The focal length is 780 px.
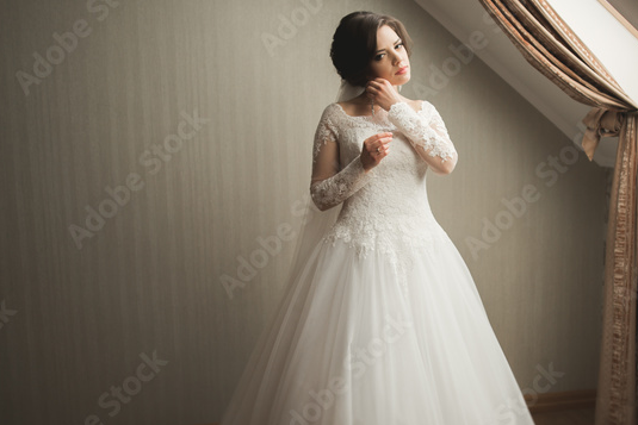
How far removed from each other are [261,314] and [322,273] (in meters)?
0.95

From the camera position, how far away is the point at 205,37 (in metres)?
2.94

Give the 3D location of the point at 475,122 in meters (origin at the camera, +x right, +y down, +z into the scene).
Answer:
(0.63, -0.37, 3.09)

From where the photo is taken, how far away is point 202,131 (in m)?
2.98

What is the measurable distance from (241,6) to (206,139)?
20.2 inches

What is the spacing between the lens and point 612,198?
2.64 m

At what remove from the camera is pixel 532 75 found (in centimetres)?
285

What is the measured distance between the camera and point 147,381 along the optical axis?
123 inches

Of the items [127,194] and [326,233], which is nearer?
[326,233]

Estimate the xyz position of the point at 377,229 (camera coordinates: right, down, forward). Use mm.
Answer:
(167, 47, 2189)

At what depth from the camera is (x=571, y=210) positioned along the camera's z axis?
10.5 ft

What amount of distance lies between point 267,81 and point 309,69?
164 millimetres

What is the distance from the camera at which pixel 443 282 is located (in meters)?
2.20

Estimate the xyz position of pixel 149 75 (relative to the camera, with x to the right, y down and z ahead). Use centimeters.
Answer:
(-62, -50, 294)

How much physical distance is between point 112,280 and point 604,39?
202 centimetres

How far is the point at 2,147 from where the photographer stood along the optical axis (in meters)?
2.94

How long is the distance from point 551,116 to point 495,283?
28.9 inches

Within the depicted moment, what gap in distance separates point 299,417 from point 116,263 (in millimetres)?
1233

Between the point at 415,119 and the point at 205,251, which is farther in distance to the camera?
the point at 205,251

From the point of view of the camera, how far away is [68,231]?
9.85ft

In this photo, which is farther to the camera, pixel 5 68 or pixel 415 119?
pixel 5 68
